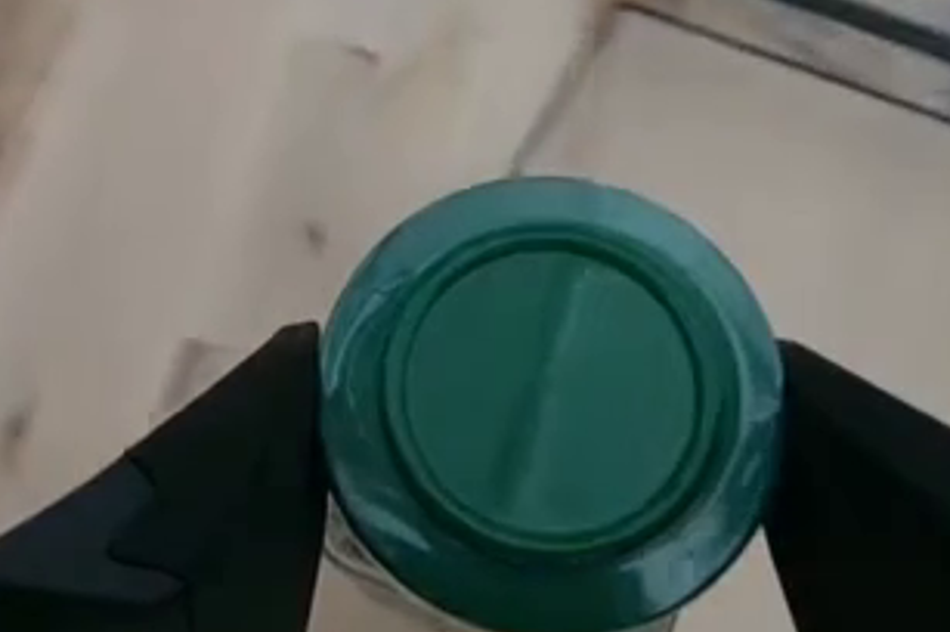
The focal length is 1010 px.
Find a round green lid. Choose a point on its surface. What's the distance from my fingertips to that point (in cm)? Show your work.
Where the fingertips would meet: pixel (546, 382), depth ≈ 10.9 cm
Round green lid: pixel (552, 413), depth ≈ 9.3 cm
Ahead = object depth − fingertip depth = 9.3 − 10.9 = -1.6 cm
Right of the fingertips ≈ -0.1 cm
Down from the fingertips ≈ 0.0 cm
Distance = √(ahead² + right² + down²) = √((-1.6)² + (-0.1)² + 0.0²) = 1.6 cm
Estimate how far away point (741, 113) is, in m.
0.336
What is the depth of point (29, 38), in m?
0.455
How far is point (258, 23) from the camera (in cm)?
47.9
